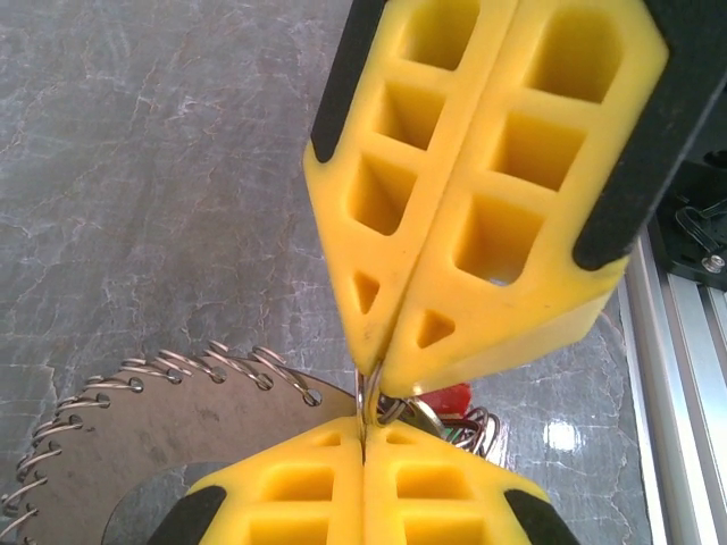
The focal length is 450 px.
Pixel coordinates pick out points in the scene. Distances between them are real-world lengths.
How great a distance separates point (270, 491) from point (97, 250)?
0.216m

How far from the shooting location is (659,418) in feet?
0.804

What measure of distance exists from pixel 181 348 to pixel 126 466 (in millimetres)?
102

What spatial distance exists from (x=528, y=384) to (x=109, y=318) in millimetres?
218

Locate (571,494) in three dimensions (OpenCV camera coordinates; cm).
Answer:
(10.0, 10.4, 20.8)

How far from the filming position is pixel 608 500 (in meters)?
0.209

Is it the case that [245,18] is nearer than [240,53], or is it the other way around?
[240,53]

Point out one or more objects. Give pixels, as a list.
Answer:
- keyring [425, 413]

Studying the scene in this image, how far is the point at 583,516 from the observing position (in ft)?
0.665

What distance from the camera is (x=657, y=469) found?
0.225m

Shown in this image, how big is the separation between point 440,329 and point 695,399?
0.273 meters

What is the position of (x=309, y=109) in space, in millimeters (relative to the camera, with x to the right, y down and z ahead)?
(-39, -131, 357)

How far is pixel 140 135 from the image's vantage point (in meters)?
0.300

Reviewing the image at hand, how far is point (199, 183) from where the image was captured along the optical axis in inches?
11.18

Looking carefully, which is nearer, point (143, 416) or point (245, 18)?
point (143, 416)

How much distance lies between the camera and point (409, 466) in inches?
2.80

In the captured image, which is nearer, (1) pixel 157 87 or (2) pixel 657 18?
(2) pixel 657 18

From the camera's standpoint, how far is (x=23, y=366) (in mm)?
195
